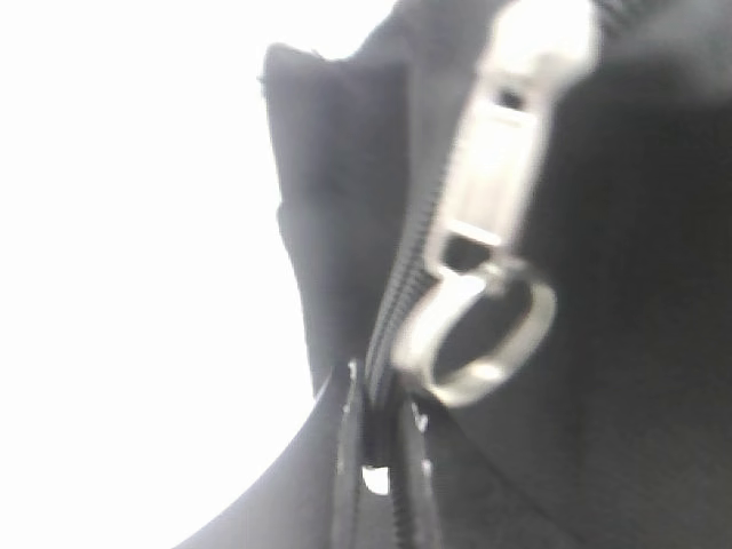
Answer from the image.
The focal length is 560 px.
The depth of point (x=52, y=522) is 0.242 m.
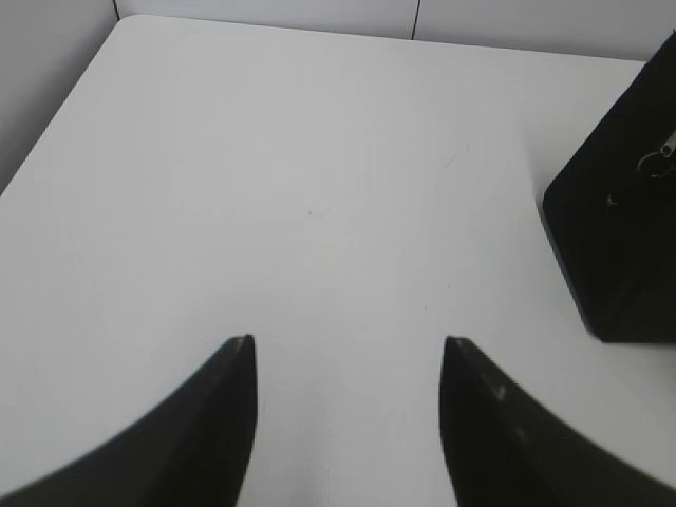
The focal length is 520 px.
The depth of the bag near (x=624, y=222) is 0.321 m.
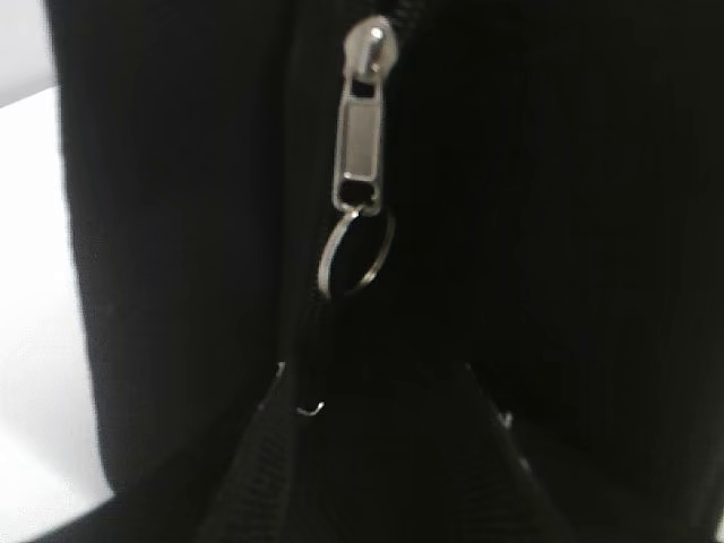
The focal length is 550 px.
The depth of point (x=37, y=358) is 0.227 m.
